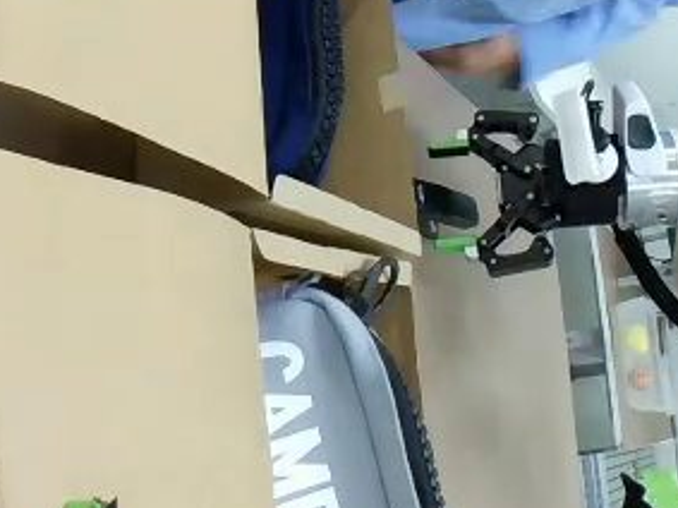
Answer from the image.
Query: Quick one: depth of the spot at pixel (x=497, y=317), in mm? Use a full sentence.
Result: Along the camera's viewing axis, the spot at pixel (x=497, y=317) is 956 mm out.
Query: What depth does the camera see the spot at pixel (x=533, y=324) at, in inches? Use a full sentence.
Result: The distance between the lens and the spot at pixel (x=533, y=324) is 42.4 in.
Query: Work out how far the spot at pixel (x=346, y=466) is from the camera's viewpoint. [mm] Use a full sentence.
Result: The distance between the lens and the spot at pixel (x=346, y=466) is 404 mm.
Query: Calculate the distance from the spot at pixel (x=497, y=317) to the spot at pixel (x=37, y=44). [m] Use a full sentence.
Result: Taking depth into account, the spot at pixel (x=497, y=317) and the spot at pixel (x=37, y=44) are 0.753 m apart.
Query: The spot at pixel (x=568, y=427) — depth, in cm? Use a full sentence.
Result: The range from the camera to the spot at pixel (x=568, y=427) is 116.1 cm.
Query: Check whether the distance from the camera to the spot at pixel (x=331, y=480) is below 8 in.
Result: nope
